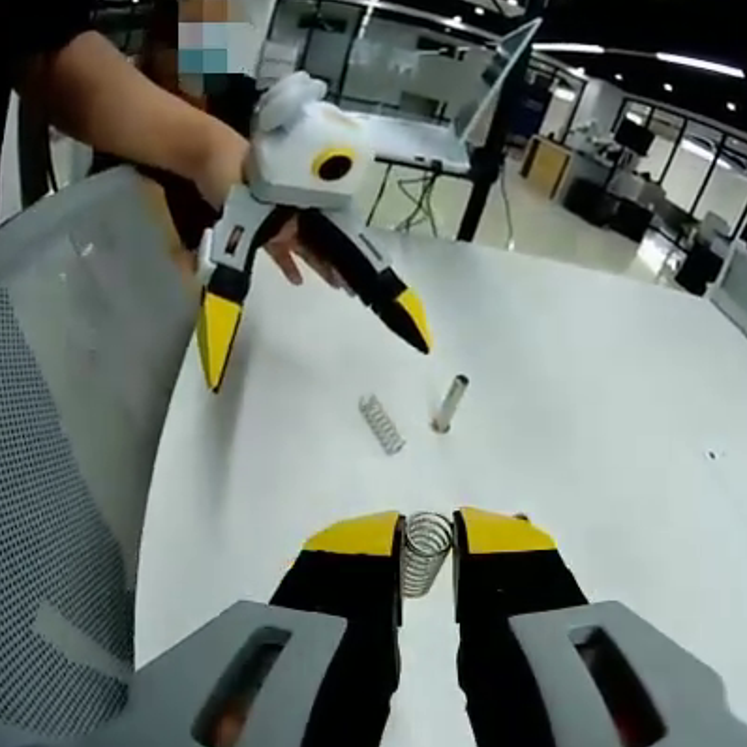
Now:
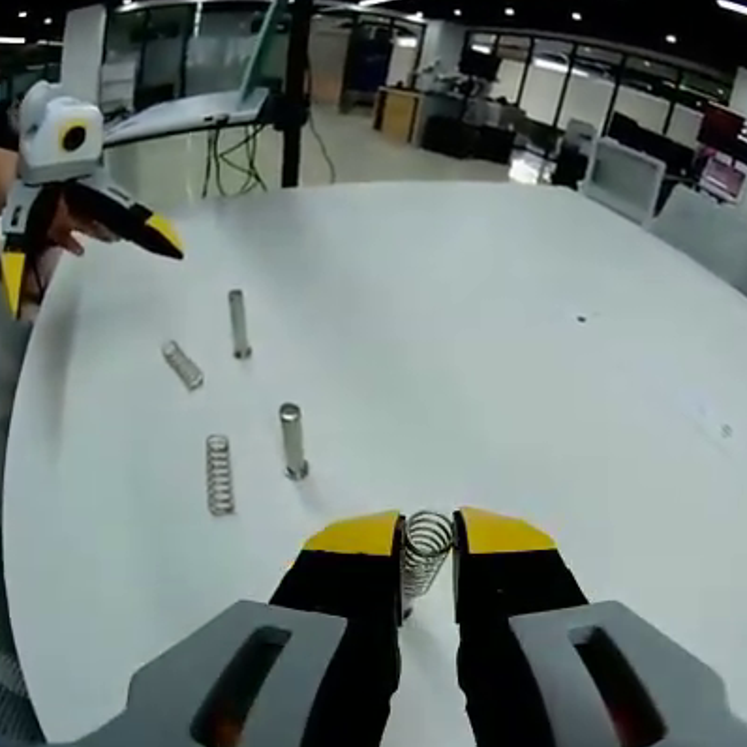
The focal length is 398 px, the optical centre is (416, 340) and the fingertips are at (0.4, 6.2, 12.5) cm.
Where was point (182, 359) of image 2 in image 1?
[382, 419]
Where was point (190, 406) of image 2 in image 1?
[383, 470]
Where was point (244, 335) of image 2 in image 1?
[448, 413]
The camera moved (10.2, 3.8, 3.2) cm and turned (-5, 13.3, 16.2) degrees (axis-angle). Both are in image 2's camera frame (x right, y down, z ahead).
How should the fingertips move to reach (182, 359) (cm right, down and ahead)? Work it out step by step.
In image 1: (382, 419)
Lens distortion: too large to triangulate
Depth by eye ≈ 28.5 cm
Right of the camera ≈ -19.1 cm
Down from the camera ≈ 1.6 cm
From the fingertips = (right, down, depth) - fingertips = (-19.1, 1.6, 28.5) - (0.4, 6.2, 12.5) = (-19.5, -4.6, 16.0) cm
Between the fingers? no
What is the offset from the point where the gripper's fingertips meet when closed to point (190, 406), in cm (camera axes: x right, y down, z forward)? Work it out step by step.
In image 1: (383, 470)
Lens distortion: too large to triangulate
Depth by eye ≈ 25.4 cm
Right of the camera ≈ -16.5 cm
Down from the camera ≈ 4.8 cm
From the fingertips = (right, down, depth) - fingertips = (-16.5, 4.8, 25.4) - (0.4, 6.2, 12.5) = (-16.9, -1.4, 12.9) cm
Between the fingers? no
